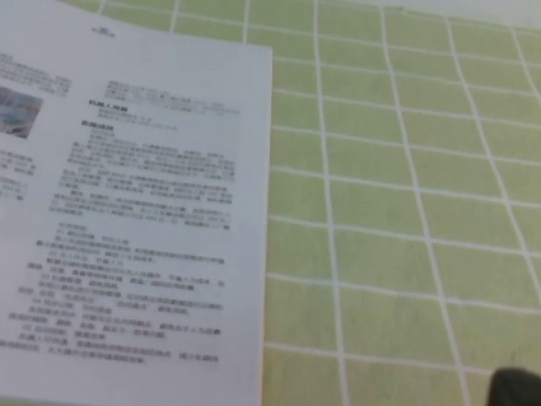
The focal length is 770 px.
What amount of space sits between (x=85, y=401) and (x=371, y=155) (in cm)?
21.6

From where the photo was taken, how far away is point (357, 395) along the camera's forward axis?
11.57 inches

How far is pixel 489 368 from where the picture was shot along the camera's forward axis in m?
0.317

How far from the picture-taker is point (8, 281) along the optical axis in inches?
11.91

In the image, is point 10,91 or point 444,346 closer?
point 444,346

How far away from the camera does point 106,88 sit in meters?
0.423

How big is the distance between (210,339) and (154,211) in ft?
0.256

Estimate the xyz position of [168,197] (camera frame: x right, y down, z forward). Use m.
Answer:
(-0.048, -0.002, 0.361)

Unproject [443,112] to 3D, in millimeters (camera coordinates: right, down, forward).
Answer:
(103, -54, 469)

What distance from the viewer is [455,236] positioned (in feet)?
1.247

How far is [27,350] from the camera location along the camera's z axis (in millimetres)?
280

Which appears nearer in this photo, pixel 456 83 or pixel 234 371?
pixel 234 371

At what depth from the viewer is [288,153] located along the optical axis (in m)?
0.409

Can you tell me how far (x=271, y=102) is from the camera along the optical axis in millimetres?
444

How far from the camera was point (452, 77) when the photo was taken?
504 mm

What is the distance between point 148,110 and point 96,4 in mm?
122

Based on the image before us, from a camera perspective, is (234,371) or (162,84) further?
(162,84)

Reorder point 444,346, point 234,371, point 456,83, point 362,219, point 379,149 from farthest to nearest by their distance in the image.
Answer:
point 456,83
point 379,149
point 362,219
point 444,346
point 234,371

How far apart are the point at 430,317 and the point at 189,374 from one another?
0.111m

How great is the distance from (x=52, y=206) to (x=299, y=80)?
188mm

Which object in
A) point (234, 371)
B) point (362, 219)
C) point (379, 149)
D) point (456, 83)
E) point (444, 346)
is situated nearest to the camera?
point (234, 371)

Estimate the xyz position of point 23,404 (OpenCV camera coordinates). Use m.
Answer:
(-0.085, 0.070, 0.264)

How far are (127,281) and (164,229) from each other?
37mm
